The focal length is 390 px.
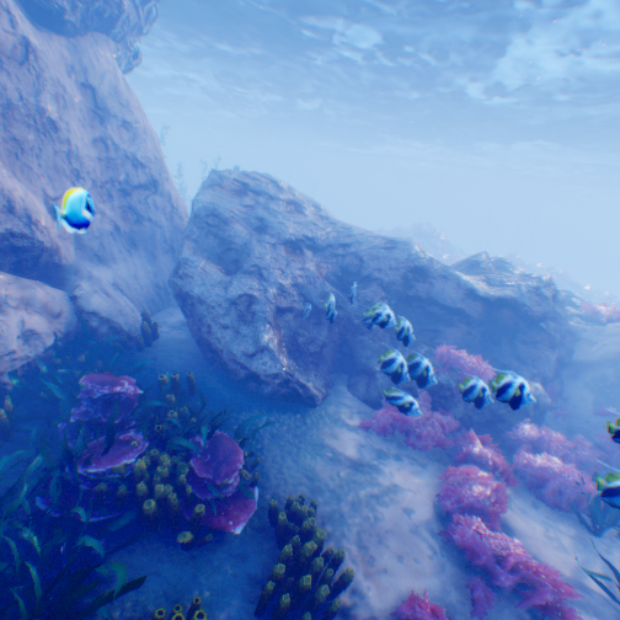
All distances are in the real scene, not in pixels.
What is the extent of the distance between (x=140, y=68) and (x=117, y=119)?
76.3ft

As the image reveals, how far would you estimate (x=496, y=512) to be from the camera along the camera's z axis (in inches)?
265

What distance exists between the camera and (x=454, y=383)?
339 inches

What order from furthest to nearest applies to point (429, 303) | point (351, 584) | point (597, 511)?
point (429, 303), point (597, 511), point (351, 584)

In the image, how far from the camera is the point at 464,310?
1093cm

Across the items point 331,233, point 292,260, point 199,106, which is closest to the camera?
point 292,260

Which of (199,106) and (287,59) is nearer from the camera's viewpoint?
(287,59)

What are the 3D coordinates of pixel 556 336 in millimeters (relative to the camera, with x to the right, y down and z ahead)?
(7416, 749, 12102)

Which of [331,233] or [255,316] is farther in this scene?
[331,233]

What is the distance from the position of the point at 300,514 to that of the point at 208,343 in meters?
4.22

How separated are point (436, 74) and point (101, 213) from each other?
63.8 ft

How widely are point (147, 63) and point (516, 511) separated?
1308 inches

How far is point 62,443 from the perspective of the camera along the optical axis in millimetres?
5174

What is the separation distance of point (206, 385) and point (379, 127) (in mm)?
35498

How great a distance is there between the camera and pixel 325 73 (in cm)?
2353

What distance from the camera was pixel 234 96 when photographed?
33.3m

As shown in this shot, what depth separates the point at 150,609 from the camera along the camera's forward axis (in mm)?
4479

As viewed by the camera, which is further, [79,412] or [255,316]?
[255,316]

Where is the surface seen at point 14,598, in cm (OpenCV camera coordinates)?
(-295, 286, 404)

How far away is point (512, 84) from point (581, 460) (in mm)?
19860

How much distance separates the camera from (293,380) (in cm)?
815

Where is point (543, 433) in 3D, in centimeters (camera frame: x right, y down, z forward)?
(503, 263, 881)

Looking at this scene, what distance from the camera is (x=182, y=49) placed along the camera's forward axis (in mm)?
23219
